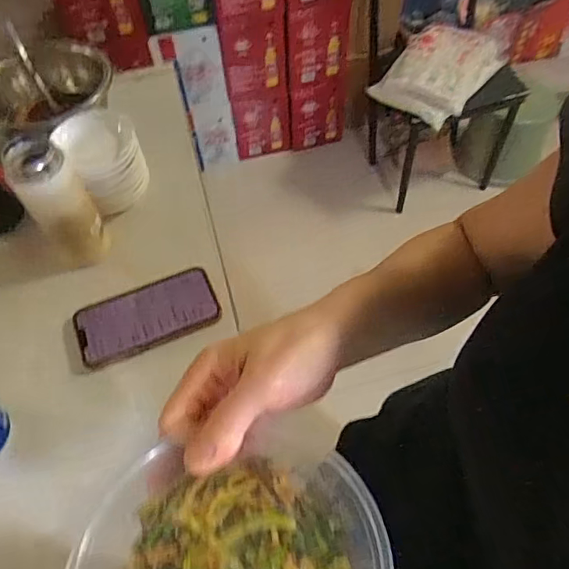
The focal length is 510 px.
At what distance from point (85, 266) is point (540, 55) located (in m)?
1.895

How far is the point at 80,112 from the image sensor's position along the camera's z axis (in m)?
0.589

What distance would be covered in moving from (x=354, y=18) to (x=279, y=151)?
509mm

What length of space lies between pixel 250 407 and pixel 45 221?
1.183 ft

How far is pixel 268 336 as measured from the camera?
27.9cm

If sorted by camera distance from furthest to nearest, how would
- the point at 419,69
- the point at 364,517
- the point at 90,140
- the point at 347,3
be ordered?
the point at 347,3, the point at 419,69, the point at 90,140, the point at 364,517

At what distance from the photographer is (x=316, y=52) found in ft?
5.302

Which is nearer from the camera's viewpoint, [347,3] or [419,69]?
[419,69]

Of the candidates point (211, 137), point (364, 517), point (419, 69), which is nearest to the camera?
point (364, 517)

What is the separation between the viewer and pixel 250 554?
0.759 feet

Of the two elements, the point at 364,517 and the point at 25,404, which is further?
the point at 25,404

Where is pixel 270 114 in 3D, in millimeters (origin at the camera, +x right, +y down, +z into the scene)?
(-50, -602, 1790)

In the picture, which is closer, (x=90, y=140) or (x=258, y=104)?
(x=90, y=140)

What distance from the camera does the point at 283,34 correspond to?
1.572 meters

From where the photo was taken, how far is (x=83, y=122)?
57.5 cm

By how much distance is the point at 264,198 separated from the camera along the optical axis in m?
1.729

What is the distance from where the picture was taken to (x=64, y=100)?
0.707 metres

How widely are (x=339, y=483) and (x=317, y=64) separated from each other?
5.314ft

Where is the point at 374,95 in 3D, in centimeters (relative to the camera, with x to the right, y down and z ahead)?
(25.8, -54.4, 145.7)

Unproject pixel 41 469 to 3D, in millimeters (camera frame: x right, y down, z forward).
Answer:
(-219, 167, 456)

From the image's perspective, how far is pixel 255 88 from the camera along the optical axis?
1700 millimetres

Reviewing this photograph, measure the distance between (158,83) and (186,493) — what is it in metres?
0.682

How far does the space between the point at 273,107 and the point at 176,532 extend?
5.566 ft
